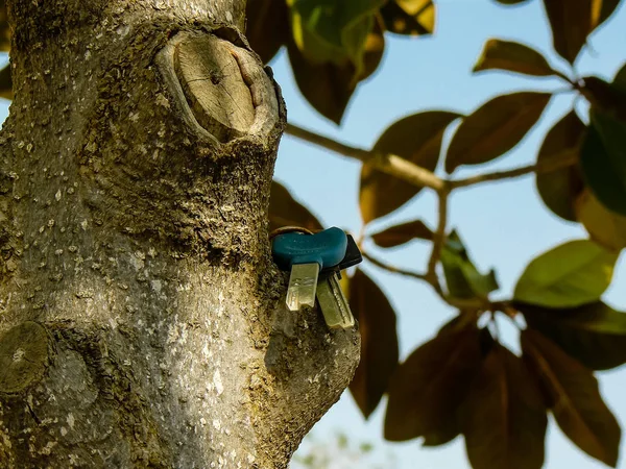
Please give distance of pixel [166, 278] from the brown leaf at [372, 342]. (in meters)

0.526m

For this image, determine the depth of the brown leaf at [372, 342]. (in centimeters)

119.5cm

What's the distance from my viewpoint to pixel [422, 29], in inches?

48.1in

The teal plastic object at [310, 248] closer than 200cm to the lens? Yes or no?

yes

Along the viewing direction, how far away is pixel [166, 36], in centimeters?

70.9cm

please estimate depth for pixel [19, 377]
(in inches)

26.0in

